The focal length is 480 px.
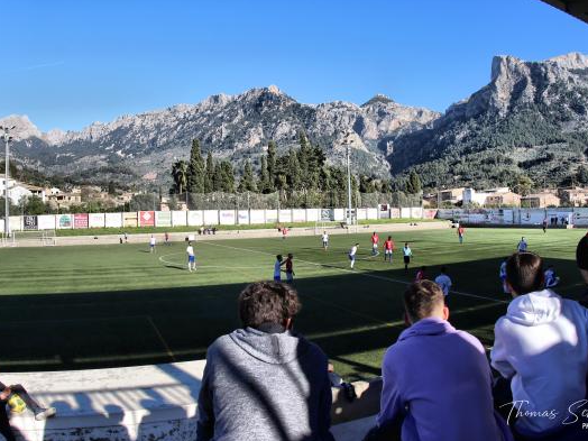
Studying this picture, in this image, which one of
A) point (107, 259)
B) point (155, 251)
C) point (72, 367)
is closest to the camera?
point (72, 367)

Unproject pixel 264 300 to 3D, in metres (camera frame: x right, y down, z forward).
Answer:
(-0.18, 0.49, 2.98)

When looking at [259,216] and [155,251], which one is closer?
[155,251]

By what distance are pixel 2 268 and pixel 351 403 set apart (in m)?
29.2

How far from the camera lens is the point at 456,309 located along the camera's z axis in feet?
50.9

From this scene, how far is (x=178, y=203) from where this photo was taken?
65.5 meters

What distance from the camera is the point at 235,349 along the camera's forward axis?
9.14 feet

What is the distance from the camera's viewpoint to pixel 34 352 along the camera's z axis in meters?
11.2

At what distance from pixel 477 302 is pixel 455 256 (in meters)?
16.0

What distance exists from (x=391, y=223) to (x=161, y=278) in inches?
2126

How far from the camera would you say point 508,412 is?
347 cm

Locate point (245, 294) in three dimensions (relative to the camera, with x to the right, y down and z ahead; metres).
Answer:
(-0.31, 0.47, 3.07)

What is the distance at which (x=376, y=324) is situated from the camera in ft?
43.7

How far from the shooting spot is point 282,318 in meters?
2.96

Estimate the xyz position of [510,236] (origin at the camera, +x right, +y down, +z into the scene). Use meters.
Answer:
(22.53, 1.64, 50.40)

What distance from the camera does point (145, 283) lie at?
71.7 ft

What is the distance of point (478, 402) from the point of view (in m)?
2.71

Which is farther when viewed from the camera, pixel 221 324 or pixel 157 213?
pixel 157 213

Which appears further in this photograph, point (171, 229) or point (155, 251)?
point (171, 229)

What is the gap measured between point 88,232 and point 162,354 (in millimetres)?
48050

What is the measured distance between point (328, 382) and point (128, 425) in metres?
2.31

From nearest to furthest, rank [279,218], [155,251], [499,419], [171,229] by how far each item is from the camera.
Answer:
[499,419] → [155,251] → [171,229] → [279,218]

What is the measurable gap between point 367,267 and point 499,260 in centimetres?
854
